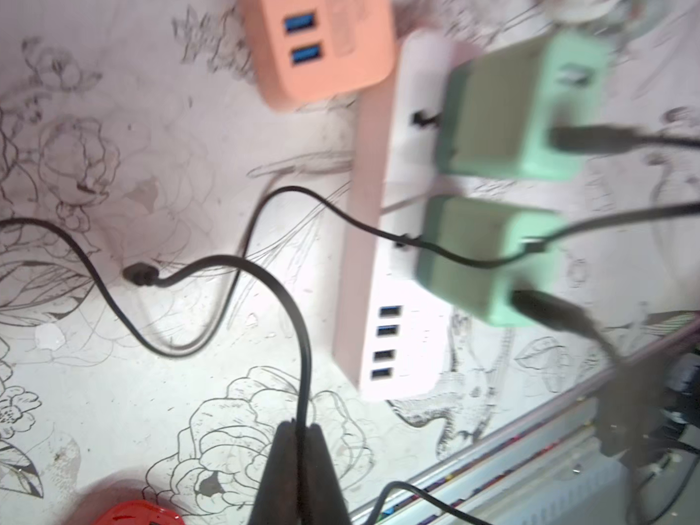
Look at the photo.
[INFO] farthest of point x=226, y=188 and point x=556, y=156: Point x=226, y=188.
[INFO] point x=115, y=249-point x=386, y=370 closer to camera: Point x=115, y=249.
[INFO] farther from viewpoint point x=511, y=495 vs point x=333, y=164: Point x=511, y=495.
